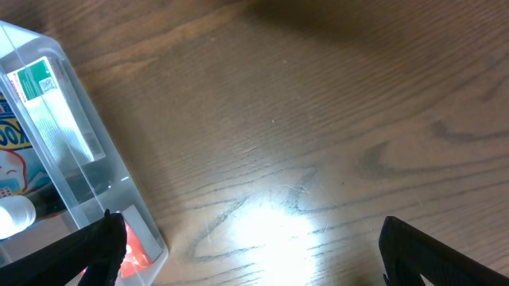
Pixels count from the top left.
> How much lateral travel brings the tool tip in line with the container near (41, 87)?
left by 222 mm
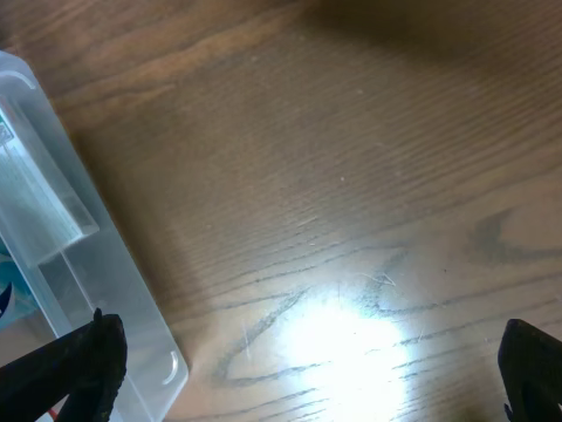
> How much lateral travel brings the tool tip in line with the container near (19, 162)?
left by 211 mm
